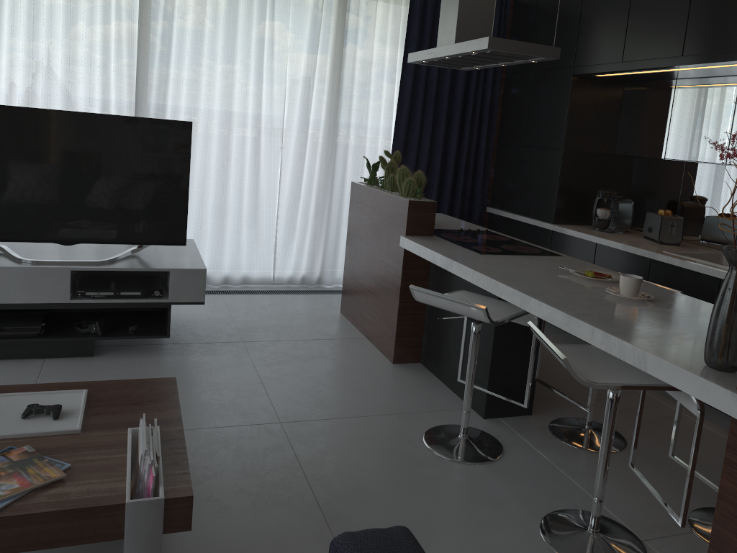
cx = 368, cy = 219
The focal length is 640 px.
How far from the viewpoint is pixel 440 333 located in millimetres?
3539

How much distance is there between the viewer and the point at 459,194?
5.56 metres

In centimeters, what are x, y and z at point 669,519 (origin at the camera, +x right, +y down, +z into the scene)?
(112, 111, 236)

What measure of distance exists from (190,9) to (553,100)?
281 cm

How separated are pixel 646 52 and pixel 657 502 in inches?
106

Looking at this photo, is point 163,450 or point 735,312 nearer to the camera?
point 163,450

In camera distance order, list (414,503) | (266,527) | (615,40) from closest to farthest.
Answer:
(266,527), (414,503), (615,40)

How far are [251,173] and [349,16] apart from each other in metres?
1.48

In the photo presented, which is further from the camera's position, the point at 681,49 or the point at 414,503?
the point at 681,49

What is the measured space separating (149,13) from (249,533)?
3736 mm

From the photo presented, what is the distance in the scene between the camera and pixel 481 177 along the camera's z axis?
5.63m

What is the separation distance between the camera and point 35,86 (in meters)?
4.43

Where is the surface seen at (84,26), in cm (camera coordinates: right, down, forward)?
(-202, -137, 451)

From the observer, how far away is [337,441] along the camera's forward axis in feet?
8.96

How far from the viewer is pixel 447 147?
5520mm

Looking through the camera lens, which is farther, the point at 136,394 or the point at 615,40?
the point at 615,40

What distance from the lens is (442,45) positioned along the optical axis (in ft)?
13.1

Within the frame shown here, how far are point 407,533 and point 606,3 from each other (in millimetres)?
3989

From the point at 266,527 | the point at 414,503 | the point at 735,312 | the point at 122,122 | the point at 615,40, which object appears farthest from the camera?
the point at 615,40

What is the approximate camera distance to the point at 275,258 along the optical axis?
5181mm

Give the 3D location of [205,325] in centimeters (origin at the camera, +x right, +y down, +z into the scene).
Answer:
(-105, 68, 410)

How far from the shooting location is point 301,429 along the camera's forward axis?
2804 millimetres

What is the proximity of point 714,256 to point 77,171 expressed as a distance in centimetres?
380
